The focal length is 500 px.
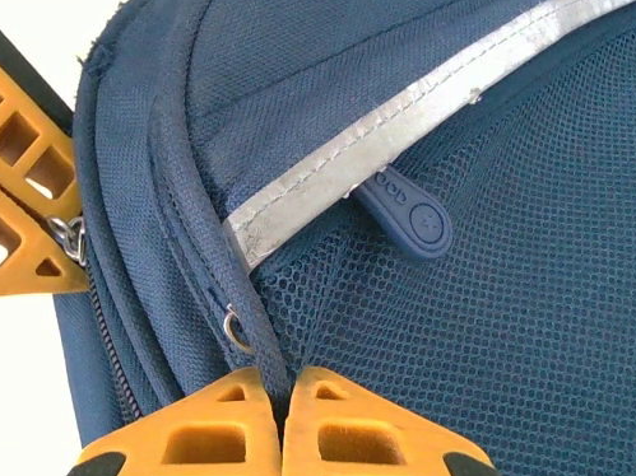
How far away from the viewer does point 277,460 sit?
0.064 m

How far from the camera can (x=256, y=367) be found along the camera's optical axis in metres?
0.090

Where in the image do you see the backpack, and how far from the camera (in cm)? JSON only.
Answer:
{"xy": [541, 295], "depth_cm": 13.5}

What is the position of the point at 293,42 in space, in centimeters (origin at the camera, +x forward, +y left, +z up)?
(11.6, 0.6, 4.7)

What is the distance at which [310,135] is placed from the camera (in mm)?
104

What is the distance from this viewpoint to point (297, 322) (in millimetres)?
102

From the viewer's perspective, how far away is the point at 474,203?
0.138 meters

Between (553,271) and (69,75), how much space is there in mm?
289

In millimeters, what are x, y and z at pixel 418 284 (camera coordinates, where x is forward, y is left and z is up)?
(126, -25, -11)

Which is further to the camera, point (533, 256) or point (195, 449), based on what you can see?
point (533, 256)

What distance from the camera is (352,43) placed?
0.400 feet

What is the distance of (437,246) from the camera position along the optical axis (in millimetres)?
118

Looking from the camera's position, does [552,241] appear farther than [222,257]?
Yes

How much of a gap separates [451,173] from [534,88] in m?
0.044

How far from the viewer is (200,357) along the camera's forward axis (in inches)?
4.05

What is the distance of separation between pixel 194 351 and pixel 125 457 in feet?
0.135

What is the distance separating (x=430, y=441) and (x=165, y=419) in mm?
37

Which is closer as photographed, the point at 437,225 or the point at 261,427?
the point at 261,427
